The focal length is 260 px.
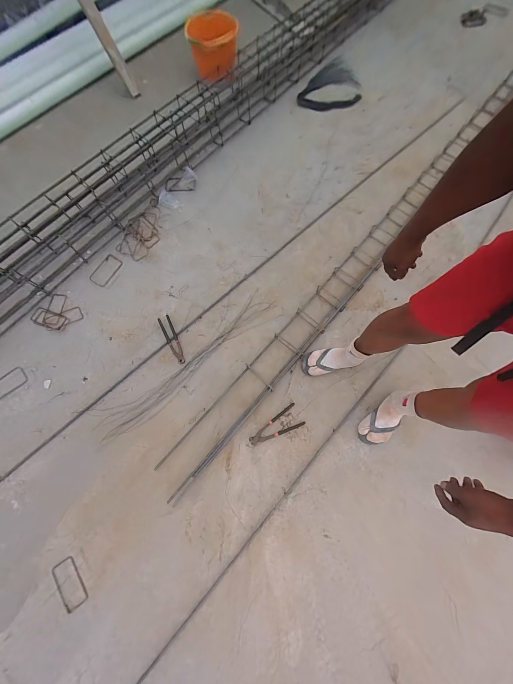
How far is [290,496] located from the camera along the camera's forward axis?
992mm

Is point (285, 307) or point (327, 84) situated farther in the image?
point (327, 84)

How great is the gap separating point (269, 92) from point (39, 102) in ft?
4.94

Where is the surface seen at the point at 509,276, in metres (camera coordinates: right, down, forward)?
(0.467, -0.122, 0.486)

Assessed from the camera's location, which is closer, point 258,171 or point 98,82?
point 258,171

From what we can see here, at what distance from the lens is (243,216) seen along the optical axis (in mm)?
1400

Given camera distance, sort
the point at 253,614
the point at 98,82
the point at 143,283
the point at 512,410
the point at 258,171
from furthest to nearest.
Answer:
the point at 98,82, the point at 258,171, the point at 143,283, the point at 253,614, the point at 512,410

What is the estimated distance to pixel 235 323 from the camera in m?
1.21

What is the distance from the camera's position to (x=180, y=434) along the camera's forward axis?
1056mm

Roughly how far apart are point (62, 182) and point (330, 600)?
200.8 centimetres

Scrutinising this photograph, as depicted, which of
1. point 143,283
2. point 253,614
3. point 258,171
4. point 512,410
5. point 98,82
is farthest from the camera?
point 98,82

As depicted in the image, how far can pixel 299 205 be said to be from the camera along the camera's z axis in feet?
4.49

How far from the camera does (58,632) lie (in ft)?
2.84

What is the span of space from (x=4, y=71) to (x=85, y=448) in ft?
7.42

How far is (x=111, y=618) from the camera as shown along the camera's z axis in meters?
0.88

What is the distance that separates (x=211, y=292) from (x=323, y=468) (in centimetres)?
89.3

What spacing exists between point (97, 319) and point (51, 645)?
1.15 meters

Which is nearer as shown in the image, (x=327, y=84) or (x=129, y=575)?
(x=129, y=575)

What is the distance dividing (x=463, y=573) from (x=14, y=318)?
6.952 feet

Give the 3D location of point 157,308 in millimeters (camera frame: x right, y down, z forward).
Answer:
(-458, -156, 1210)

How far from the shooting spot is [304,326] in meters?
1.20

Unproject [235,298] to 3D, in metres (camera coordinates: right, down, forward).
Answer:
(-0.099, -0.203, 1.241)

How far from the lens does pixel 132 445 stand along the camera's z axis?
1.04 meters
